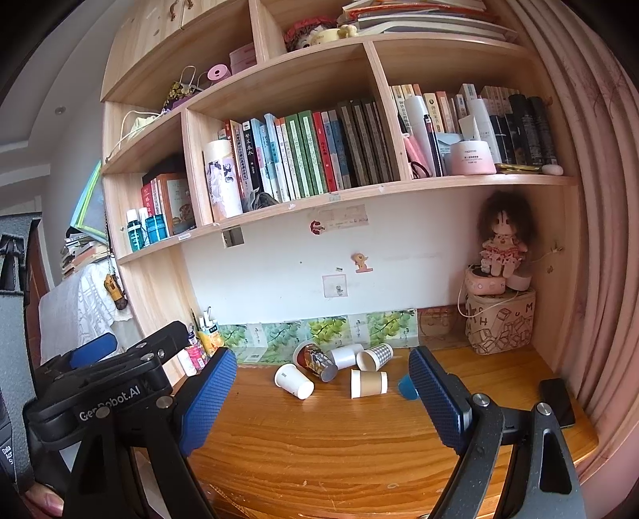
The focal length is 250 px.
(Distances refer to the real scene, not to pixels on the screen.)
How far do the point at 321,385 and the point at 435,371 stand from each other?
58.2cm

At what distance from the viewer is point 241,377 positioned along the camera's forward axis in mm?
701

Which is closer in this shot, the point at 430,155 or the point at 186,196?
the point at 430,155

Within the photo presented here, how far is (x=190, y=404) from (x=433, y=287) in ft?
2.336

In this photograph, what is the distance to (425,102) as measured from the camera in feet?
1.297

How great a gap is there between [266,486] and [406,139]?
66.9cm

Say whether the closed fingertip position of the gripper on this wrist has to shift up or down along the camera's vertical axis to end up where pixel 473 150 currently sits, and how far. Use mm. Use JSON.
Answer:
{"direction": "up", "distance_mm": 240}

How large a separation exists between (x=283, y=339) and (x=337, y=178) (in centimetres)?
57.2

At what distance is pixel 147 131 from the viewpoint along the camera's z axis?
0.392 meters

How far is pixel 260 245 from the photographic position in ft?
2.477

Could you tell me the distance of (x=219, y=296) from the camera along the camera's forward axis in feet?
2.791

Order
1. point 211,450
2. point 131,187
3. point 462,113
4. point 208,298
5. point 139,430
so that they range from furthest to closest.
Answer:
point 208,298 → point 131,187 → point 211,450 → point 462,113 → point 139,430

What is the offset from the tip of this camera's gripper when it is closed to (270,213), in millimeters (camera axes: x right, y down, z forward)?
(-90, -153, 273)

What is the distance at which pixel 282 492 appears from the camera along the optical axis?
0.317 meters

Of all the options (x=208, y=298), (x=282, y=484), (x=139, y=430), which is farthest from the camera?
(x=208, y=298)

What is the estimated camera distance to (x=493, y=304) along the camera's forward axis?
50.9 centimetres

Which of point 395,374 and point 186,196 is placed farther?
point 186,196

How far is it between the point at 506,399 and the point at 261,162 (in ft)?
2.534

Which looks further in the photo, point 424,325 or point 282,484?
point 424,325

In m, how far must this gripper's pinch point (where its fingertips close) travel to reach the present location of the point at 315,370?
0.530

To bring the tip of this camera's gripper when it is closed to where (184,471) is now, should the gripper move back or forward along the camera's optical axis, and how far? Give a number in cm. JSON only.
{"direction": "back", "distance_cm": 8.7}

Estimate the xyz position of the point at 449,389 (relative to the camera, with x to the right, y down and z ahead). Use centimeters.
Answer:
(4.7, 4.0, 7.7)

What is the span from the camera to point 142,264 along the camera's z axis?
637mm

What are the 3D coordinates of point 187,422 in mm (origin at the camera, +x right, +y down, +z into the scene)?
(-45, 47, 63)

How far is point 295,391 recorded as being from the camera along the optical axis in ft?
1.835

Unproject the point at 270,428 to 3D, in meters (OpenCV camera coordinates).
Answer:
(-0.121, 0.336, 0.486)

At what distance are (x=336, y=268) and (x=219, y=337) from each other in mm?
493
